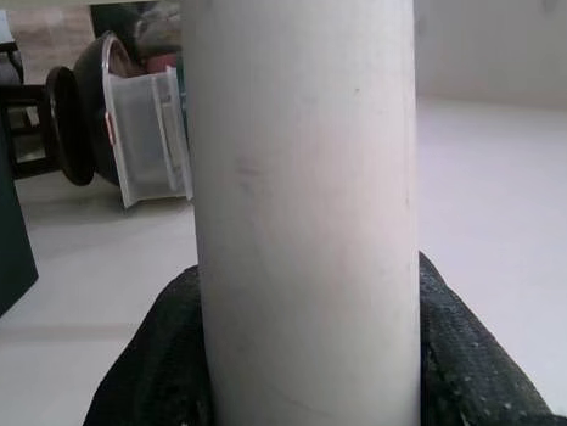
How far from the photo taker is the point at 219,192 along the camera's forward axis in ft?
0.193

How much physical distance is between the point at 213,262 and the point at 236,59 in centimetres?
2.5

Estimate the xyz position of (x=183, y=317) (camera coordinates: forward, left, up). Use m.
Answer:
(0.067, 0.014, -0.014)

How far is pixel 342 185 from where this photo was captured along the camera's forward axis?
0.057 metres

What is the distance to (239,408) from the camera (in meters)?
0.062

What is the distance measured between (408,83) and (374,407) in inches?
1.57

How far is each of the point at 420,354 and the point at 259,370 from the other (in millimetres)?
21

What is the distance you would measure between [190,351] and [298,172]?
2.7 centimetres

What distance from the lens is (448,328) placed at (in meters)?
0.065

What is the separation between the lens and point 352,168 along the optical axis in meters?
0.057

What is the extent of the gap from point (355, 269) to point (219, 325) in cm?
1.9

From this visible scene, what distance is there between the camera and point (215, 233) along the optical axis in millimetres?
60

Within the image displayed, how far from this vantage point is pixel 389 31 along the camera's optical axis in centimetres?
5.9

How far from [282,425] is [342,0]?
0.167 feet

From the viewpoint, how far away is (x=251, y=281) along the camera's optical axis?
0.059 metres

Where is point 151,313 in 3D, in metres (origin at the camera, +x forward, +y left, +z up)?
(0.070, 0.019, -0.015)

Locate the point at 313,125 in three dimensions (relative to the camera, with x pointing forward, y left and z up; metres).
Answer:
(0.056, -0.003, 0.010)

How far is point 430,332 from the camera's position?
6.5 cm
